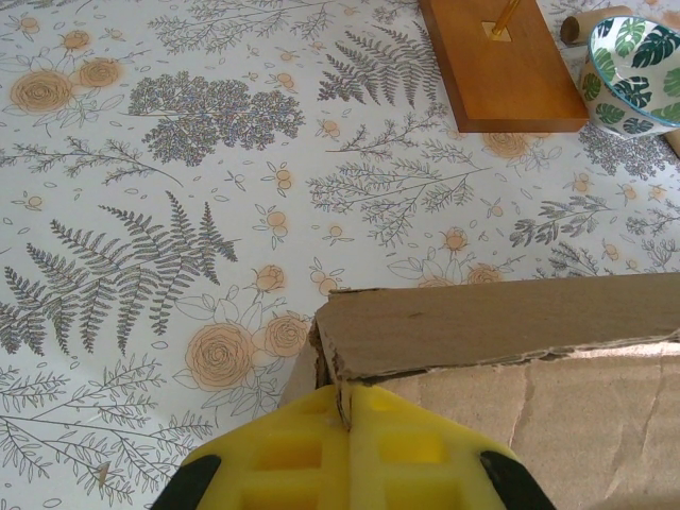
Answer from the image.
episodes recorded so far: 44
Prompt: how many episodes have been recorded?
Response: 44 episodes

Prompt: what is distance of the spot at (623, 217) to the camera
Response: roughly 0.35 meters

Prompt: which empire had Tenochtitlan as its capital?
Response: The Aztec Empire

Prompt: Do you think the leaf-patterned cup at (635, 65) or the spot at (230, 206) is closer to the camera?
Response: the spot at (230, 206)

Prompt: How far is the spot at (622, 105) from me, looking through this camera?
Response: roughly 0.33 meters

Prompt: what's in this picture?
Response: A yellow gripper is at the edge of a cardboard box on a floral-patterned surface, with a wooden base, a cardboard tube and a patterned bowl farther back.

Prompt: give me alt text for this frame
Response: Wrist camera view of yellow gripper fingers at the corner of a cardboard box.

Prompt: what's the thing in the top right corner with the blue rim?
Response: It's a white bowl or cup with a green leaf pattern.

